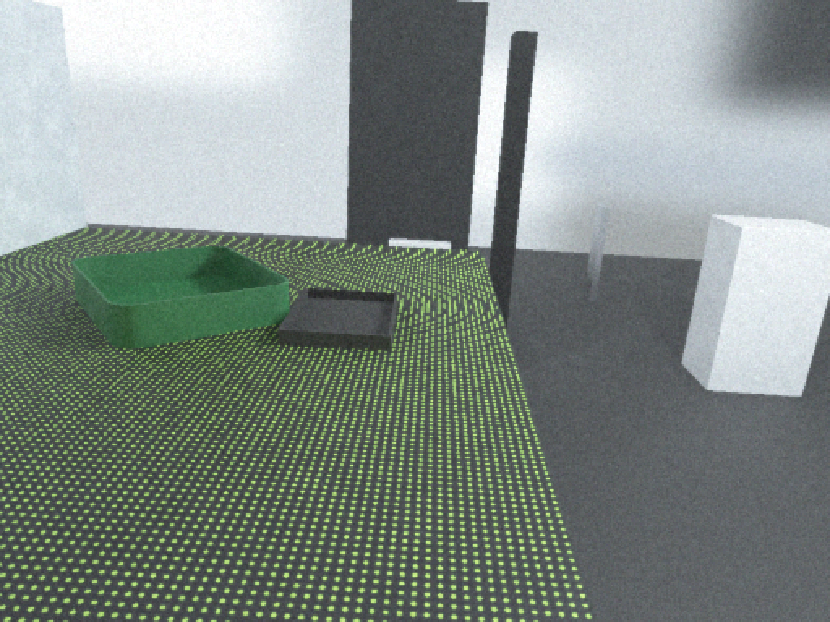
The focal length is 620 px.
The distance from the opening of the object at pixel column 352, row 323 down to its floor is 1.8 cm.
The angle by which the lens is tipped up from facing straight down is 72°.
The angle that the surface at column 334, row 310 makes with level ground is 0°.
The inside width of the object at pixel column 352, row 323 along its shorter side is 15.3 cm.
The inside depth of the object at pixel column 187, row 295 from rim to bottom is 5.9 cm.
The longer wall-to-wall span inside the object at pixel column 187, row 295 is 29.4 cm.
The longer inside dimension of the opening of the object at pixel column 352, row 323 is 21.2 cm.
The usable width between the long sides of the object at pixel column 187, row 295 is 26.0 cm.
